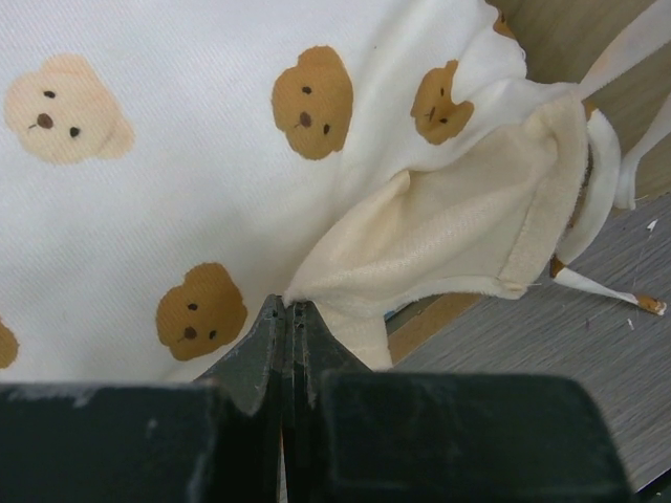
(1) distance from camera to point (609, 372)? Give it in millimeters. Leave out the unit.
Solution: 354
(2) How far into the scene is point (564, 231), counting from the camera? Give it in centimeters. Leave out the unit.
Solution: 19.7
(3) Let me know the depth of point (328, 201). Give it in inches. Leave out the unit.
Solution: 6.8
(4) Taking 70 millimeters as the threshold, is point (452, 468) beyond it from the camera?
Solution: no
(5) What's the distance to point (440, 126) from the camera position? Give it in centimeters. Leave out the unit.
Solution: 18.6
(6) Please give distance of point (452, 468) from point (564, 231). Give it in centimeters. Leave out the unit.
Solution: 18.9
